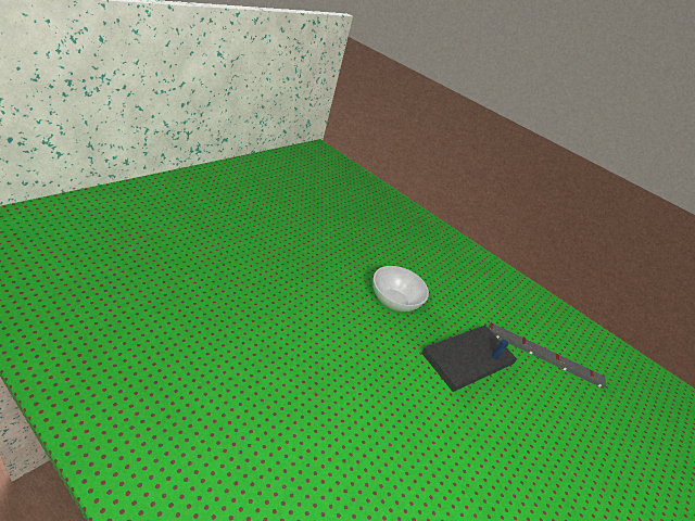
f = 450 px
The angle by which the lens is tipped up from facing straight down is 53°.
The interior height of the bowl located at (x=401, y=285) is 0.038 meters.
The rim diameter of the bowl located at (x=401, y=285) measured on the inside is 0.100 meters.
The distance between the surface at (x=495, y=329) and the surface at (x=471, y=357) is 0.113 meters.
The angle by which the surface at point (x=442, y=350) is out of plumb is 90°.
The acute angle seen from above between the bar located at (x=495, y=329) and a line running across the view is 23°.
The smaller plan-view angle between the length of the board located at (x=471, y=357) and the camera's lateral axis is 32°.
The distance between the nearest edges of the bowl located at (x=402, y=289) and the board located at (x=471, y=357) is 0.070 meters.
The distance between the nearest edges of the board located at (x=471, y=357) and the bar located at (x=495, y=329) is 0.007 meters.
